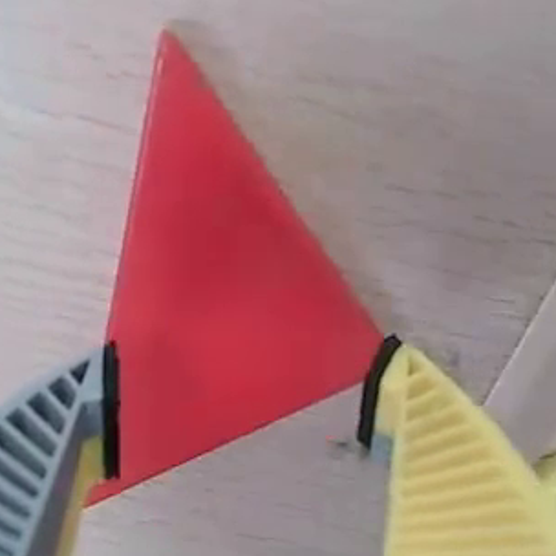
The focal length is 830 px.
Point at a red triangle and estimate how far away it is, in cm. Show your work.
Position in the image: (216, 280)
Edges: (117, 266), (366, 309)
Apparent size = sqrt((366 - 117)^2 + (309 - 266)^2) = 253 px
Physical size: about 4.4 cm
Depth = focal length * physical size / apparent size = 830 * 4.4 / 253 = 14.4 cm
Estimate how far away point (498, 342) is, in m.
0.148
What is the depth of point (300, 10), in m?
0.116
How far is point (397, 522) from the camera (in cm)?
9.5
